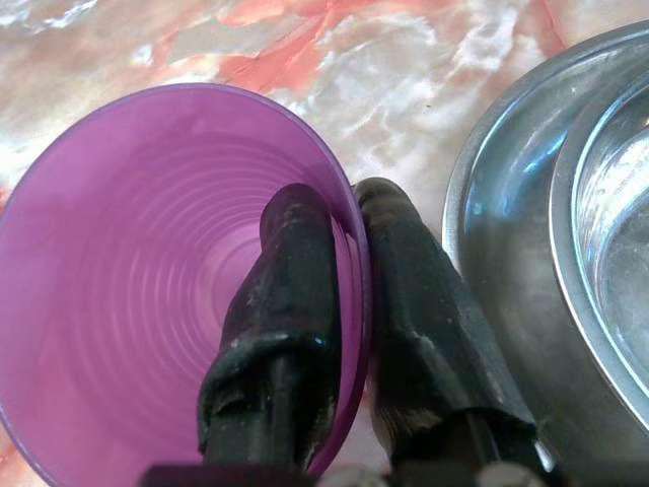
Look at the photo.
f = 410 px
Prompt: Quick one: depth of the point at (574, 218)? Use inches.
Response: The point at (574, 218) is at a depth of 4.0 inches.

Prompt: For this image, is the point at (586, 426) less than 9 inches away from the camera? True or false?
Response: true

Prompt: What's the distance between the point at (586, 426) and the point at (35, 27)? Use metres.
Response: As the crow flies, the point at (586, 426) to the point at (35, 27) is 0.395 metres.

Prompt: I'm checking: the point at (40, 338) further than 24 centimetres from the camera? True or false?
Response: false

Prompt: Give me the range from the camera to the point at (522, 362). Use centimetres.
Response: In camera coordinates, the point at (522, 362) has a depth of 12.5 centimetres.

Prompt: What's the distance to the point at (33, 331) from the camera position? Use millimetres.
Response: Measured from the camera, the point at (33, 331) is 104 millimetres away.

